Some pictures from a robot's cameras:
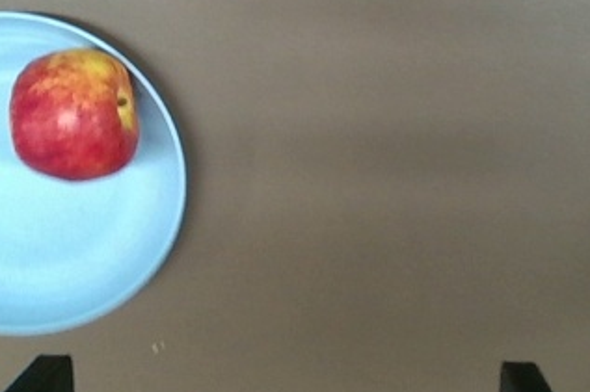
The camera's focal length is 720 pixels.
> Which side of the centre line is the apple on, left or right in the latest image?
Left.
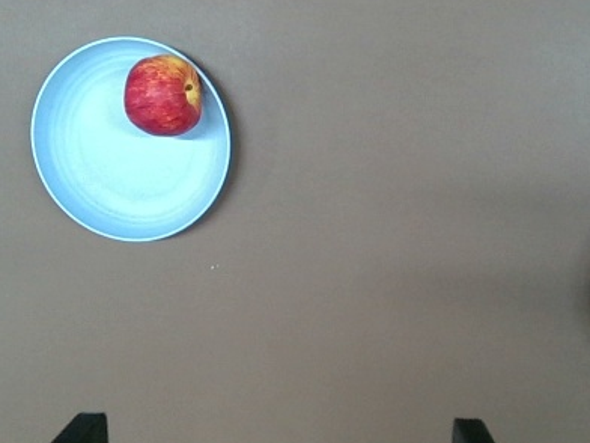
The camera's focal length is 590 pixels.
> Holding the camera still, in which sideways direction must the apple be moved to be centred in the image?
Right.
